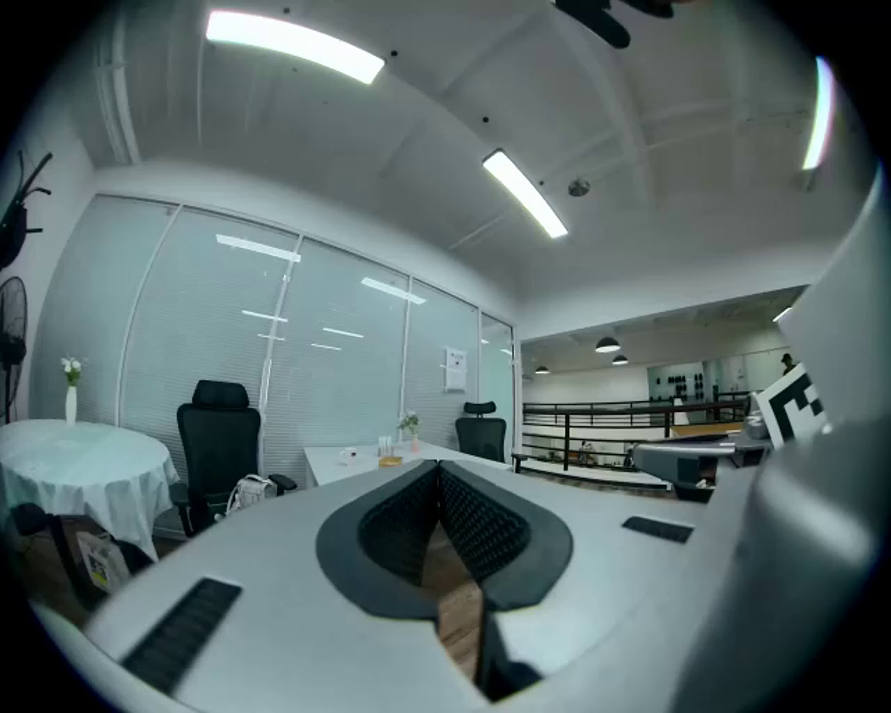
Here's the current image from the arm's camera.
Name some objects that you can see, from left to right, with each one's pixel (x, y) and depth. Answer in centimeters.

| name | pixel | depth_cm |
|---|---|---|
| green potted plant | [409, 422] | 150.3 |
| black office chair | [479, 436] | 201.4 |
| black pendant lamp | [607, 344] | 343.4 |

